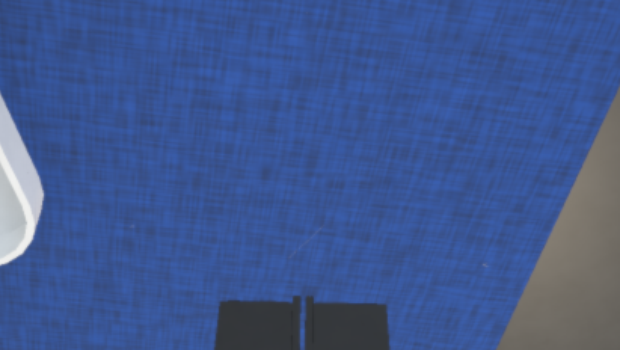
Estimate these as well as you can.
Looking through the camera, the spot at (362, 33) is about 465 millimeters away.
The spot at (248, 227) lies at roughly 551 millimeters from the camera.
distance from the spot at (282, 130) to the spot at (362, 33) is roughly 74 millimeters
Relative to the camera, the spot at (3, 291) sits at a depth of 585 millimeters.
